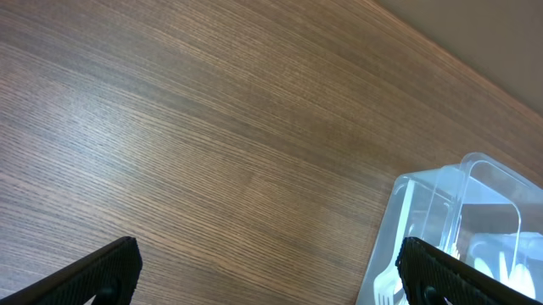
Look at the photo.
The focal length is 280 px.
fingertips to the white plastic fork, forward component along the gripper's axis only?
A. 2.7 cm
B. 4.7 cm
C. 14.3 cm
D. 8.2 cm
C.
gripper has to go right for the white plastic fork?
A. No
B. Yes
B.
